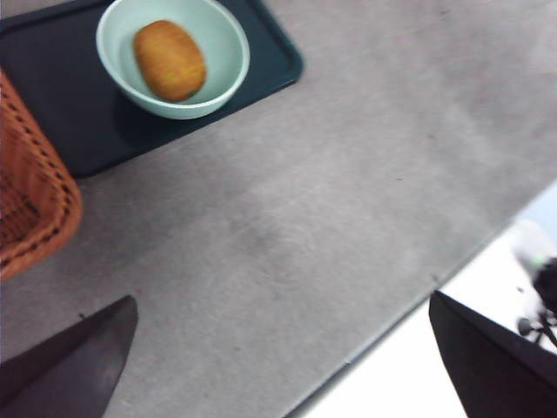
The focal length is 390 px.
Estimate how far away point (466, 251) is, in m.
0.417
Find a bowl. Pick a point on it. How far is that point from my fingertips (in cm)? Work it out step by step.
Where the fingertips would meet: at (288, 304), depth ≈ 12.3 cm
Bowl: at (227, 44), depth ≈ 36.8 cm
Ahead = object depth - fingertip depth = 36.8 - 12.3 = 24.5 cm
Right of the fingertips ≈ -5.4 cm
Down from the fingertips ≈ -18.3 cm
Distance = √(ahead² + right² + down²) = √(24.5² + (-5.4)² + (-18.3)²) = 31.1 cm
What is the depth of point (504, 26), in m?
0.551
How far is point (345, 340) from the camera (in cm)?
35.2
